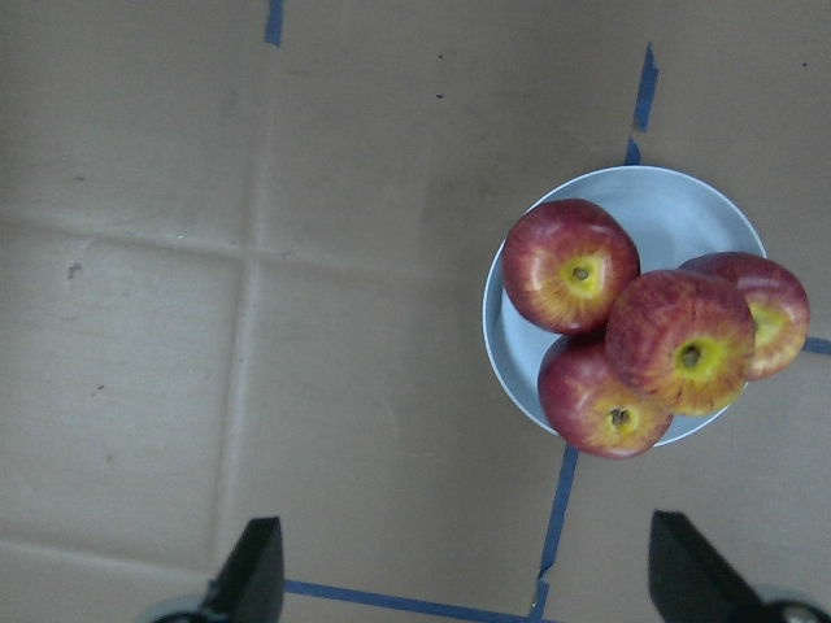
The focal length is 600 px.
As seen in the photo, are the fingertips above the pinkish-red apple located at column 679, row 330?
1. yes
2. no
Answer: 2. no
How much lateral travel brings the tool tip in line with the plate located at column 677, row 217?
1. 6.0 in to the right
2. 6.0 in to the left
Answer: 1. 6.0 in to the right
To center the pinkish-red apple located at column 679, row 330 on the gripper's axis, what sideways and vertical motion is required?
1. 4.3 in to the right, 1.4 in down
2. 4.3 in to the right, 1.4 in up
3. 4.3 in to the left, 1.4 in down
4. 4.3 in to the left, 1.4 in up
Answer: 2. 4.3 in to the right, 1.4 in up
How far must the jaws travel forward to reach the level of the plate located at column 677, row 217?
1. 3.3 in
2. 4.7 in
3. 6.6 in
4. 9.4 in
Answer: 4. 9.4 in
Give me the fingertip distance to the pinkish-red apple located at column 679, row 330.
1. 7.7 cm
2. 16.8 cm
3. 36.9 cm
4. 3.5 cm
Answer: 2. 16.8 cm
